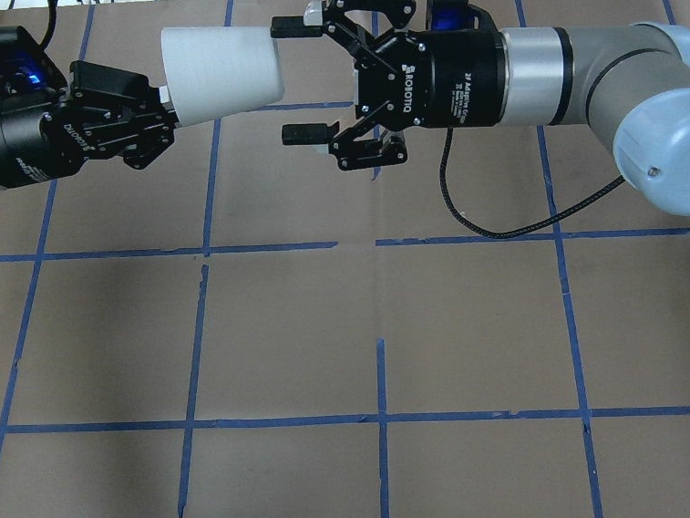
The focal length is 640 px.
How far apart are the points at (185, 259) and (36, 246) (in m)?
0.219
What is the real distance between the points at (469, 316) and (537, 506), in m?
0.239
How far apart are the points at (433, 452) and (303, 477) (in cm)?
15.8
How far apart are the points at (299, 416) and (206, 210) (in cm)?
32.9
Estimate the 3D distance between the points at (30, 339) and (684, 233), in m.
0.894
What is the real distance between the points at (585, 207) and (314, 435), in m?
0.484
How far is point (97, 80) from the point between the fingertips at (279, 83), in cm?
13.9
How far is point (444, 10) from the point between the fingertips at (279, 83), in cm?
15.4
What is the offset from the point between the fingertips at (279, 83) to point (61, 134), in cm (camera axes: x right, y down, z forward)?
-18.2, 3.6, 2.4
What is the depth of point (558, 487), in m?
0.743
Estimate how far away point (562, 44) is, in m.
0.489
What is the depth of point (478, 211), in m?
0.899
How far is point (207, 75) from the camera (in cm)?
47.8
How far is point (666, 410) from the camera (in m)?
0.771
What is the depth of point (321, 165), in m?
0.944
